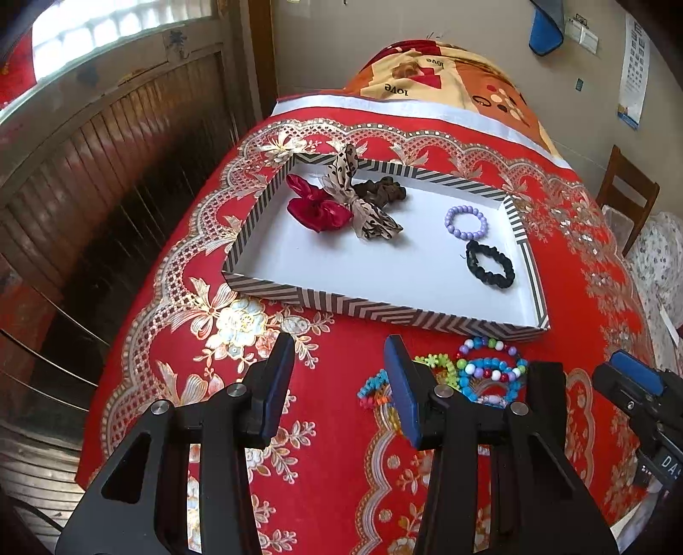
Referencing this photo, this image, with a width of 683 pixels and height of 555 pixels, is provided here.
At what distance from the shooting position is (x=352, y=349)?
231 millimetres

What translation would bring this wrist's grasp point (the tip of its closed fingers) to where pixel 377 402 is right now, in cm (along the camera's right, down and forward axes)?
(3.2, 6.5, 6.5)

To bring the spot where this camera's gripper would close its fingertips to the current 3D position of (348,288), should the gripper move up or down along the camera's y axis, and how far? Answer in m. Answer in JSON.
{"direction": "up", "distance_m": 0.026}

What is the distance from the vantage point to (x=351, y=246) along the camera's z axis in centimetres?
29.6

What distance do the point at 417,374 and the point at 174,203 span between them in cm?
55.3

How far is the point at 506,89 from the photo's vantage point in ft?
1.58

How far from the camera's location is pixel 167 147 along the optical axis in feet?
1.28

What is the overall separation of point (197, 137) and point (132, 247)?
29.5 cm

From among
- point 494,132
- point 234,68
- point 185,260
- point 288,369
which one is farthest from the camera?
point 234,68

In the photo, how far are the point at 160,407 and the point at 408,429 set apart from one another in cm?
8.1

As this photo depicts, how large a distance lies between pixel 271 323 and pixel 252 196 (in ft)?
0.67

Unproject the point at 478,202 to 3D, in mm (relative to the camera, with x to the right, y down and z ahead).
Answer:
(213, -118, 348)

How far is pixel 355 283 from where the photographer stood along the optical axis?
268 mm

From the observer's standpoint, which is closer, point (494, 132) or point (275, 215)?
point (275, 215)

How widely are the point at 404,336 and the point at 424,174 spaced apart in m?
0.24

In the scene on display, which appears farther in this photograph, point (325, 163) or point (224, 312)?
point (325, 163)

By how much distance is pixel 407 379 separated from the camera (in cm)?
8.6

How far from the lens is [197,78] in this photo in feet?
1.27

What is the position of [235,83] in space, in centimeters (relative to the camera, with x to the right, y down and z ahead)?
(-27.9, -53.7, 53.0)

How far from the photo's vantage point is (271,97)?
68.8 cm

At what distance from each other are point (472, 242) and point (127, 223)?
1.714 ft

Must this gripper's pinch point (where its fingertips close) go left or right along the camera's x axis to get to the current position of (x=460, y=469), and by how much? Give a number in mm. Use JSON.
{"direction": "right", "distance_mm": 30}

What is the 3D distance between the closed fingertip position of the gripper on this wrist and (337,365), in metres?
0.10

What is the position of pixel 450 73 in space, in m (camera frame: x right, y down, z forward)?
(0.301, -0.550, 0.491)

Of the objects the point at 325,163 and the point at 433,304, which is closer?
the point at 433,304

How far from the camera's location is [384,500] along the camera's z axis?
0.503 ft

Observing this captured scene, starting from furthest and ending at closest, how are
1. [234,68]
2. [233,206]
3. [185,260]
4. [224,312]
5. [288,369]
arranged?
1. [234,68]
2. [233,206]
3. [185,260]
4. [224,312]
5. [288,369]
